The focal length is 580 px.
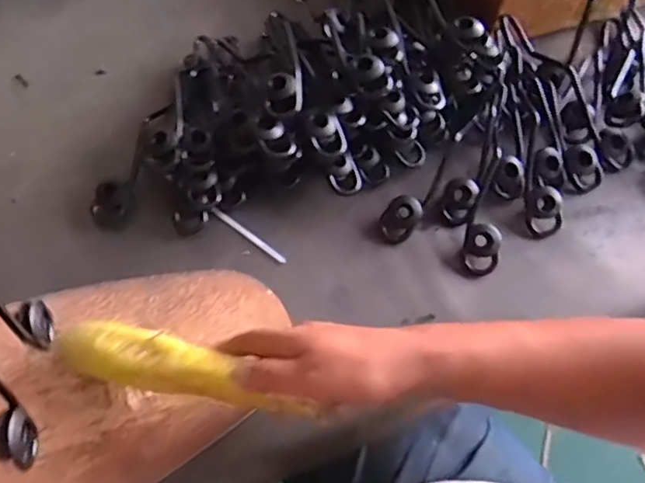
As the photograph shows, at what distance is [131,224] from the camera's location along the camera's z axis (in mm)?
579

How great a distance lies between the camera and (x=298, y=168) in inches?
23.61

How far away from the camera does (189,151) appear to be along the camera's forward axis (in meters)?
0.56

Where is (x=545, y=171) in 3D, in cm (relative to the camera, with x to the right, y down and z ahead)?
(23.4, -7.6, 63.5)

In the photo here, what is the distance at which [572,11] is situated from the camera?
2.235ft

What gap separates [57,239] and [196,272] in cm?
15.2

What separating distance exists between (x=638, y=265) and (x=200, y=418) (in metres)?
0.46

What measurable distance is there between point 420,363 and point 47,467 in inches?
12.29

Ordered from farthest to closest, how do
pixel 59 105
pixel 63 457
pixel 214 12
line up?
pixel 214 12 > pixel 59 105 > pixel 63 457

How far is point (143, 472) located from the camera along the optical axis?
18.86 inches

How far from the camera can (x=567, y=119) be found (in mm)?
677

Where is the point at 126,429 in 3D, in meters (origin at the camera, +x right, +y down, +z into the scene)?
(-0.167, 0.160, 0.489)

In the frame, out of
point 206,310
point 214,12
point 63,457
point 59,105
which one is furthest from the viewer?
point 214,12

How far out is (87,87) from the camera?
0.65m

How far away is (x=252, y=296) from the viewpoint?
550mm

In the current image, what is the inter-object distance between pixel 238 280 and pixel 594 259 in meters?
0.36

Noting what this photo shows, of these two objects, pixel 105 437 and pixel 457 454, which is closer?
pixel 105 437

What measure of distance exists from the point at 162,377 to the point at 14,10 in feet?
1.70

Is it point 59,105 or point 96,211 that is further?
point 59,105

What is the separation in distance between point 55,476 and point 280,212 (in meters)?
0.31

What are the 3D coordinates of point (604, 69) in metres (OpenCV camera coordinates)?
(0.331, -0.204, 0.705)

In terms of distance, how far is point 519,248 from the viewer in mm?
612

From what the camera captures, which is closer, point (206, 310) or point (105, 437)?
point (105, 437)
